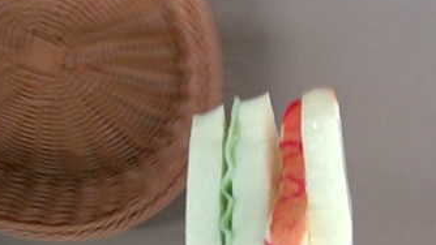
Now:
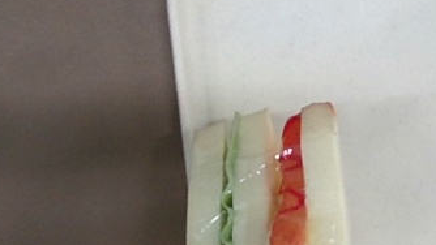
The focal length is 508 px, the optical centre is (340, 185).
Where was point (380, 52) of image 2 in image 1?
out of view
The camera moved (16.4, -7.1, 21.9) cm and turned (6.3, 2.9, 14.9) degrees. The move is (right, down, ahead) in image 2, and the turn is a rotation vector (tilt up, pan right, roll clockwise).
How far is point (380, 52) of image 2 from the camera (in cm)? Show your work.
Match in image 1: out of view, so can't triangulate
Depth by eye ≈ 22.6 cm
